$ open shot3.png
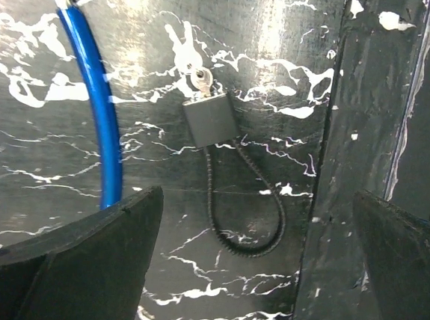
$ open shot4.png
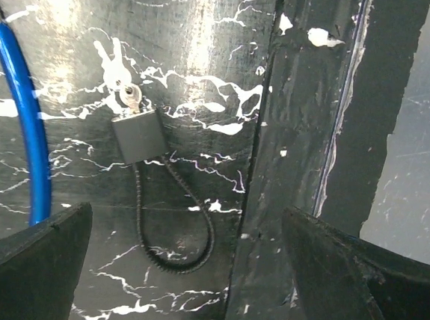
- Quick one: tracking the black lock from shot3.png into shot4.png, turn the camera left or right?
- Left
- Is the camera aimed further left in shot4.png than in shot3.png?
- No
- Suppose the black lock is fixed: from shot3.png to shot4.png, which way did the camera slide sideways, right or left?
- Right
